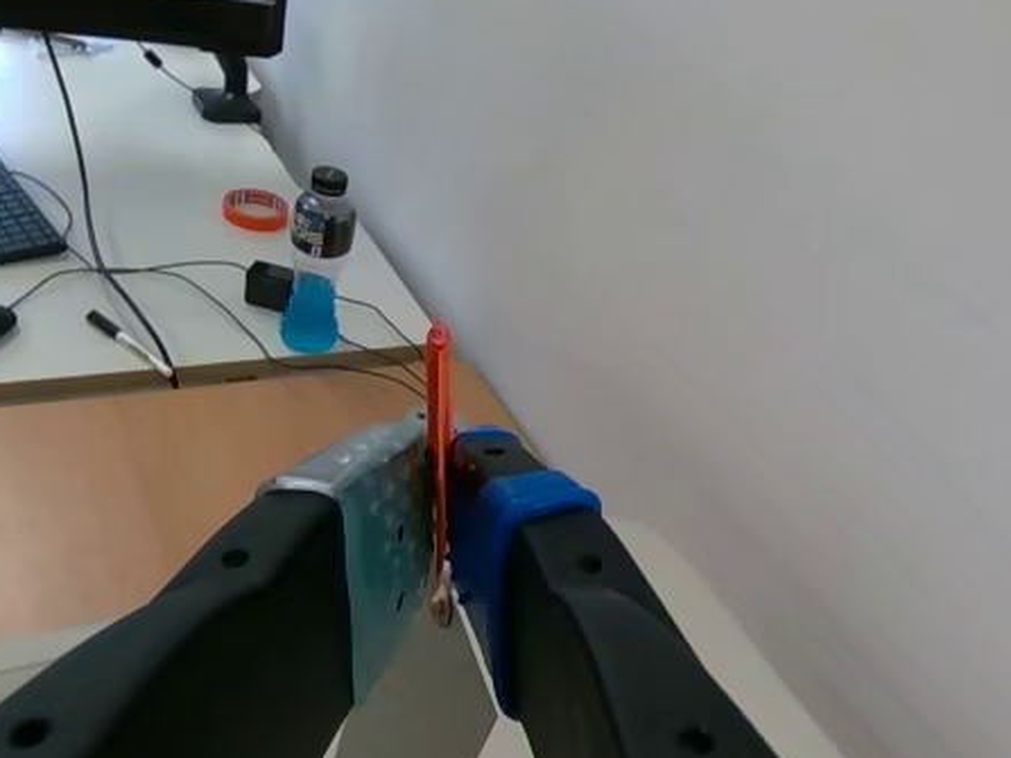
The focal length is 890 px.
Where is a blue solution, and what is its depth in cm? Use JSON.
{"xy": [308, 324], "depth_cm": 107.3}
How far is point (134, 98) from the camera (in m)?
1.465
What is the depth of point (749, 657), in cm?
60.3
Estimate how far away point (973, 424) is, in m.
0.608
